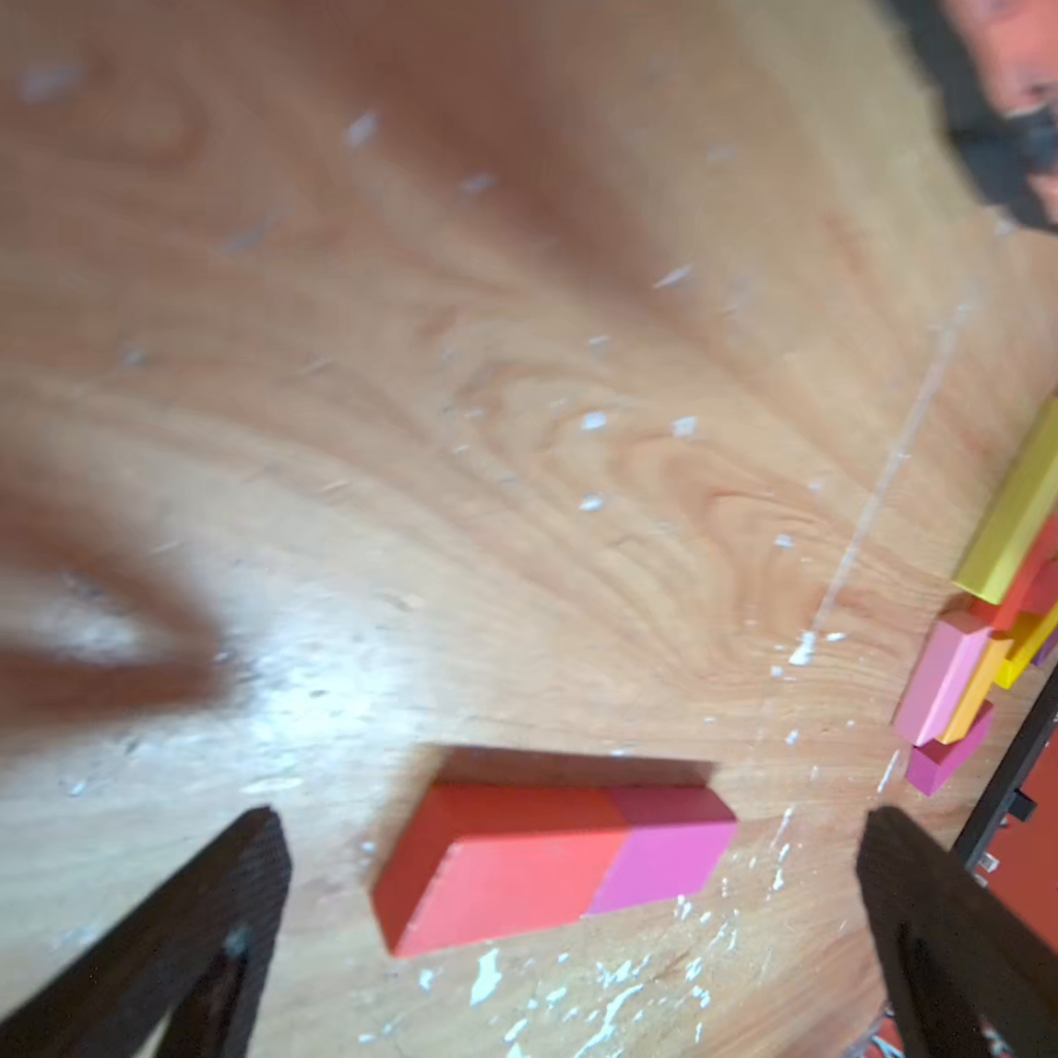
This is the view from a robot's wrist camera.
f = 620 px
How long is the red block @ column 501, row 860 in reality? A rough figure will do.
About 6 cm.
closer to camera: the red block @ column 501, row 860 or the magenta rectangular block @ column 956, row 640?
The red block.
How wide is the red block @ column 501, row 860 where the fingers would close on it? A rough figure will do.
About 4 cm.
